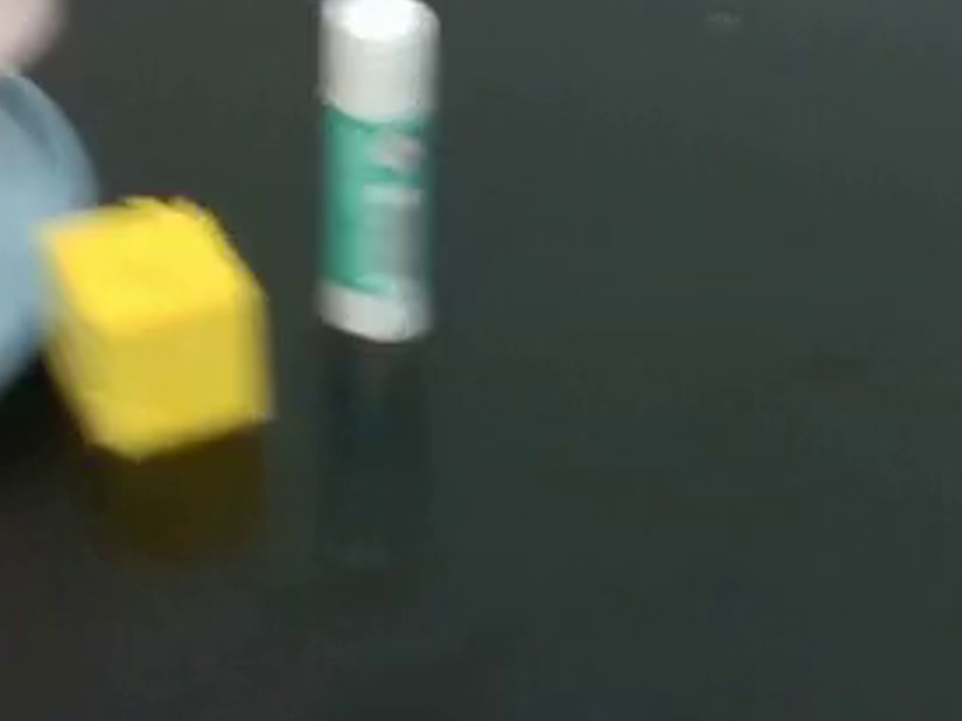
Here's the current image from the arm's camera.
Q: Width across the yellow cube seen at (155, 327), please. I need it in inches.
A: Probably around 1.5 inches.
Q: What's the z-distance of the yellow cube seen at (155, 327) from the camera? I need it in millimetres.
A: Roughly 372 millimetres from the viewpoint.
